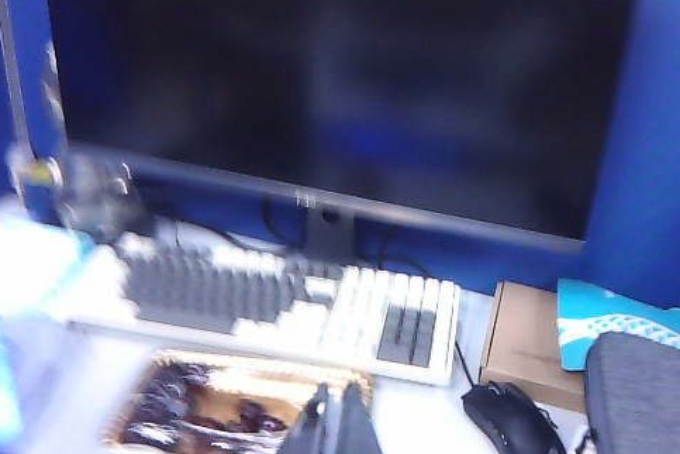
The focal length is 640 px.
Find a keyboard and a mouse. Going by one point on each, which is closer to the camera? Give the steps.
Keyboard: at (233, 299), depth ≈ 77.2 cm
Mouse: at (517, 426), depth ≈ 63.5 cm
Compare the depths: 63.5 < 77.2
Answer: mouse
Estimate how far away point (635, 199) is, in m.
0.763
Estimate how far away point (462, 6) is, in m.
0.609
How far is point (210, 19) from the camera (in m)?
0.676
